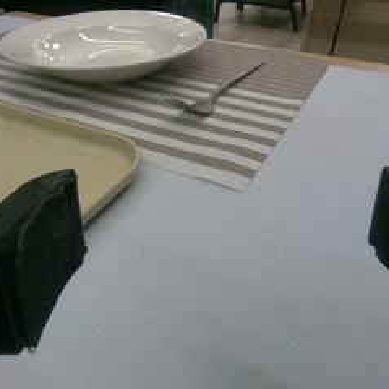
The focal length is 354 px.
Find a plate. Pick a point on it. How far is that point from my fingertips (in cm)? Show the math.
Where the fingertips would meet: at (229, 215), depth ≈ 11.2 cm
Plate: at (104, 39), depth ≈ 43.4 cm
Forward = object depth - fingertip depth = 43.4 - 11.2 = 32.2 cm
Right of the fingertips ≈ -12.9 cm
Down from the fingertips ≈ -19.8 cm
Distance = sqrt(forward^2 + right^2 + down^2) = sqrt(32.2^2 + (-12.9)^2 + (-19.8)^2) = 39.9 cm
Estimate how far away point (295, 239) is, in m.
0.19
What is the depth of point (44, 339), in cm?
14.7
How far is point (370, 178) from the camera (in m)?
0.23
